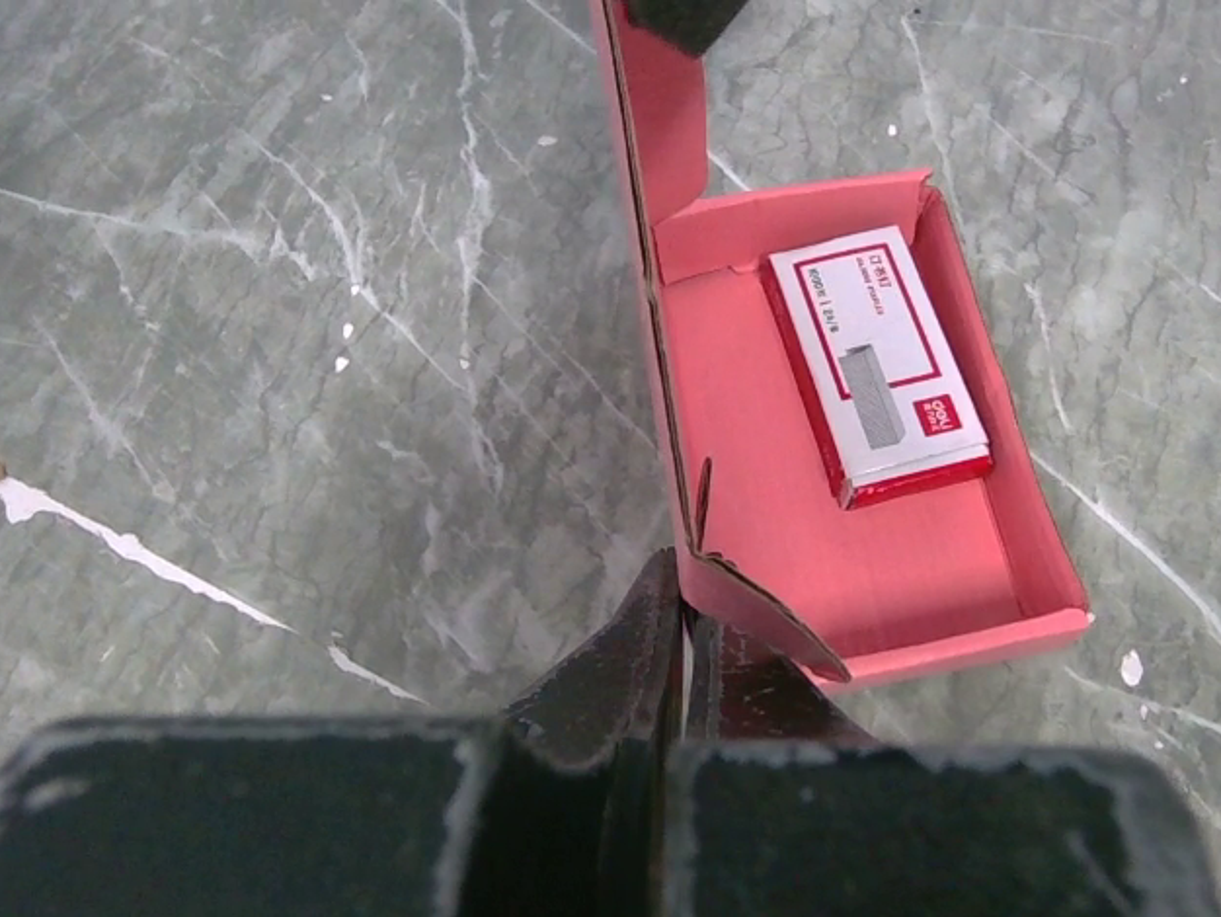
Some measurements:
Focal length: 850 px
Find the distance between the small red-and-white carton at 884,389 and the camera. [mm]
The small red-and-white carton at 884,389 sits about 212 millimeters away.

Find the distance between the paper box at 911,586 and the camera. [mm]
The paper box at 911,586 sits about 210 millimeters away.

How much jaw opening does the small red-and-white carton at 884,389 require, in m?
Somewhere near 0.039 meters.

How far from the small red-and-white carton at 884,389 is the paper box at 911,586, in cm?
Roughly 5.0 centimeters in a straight line.

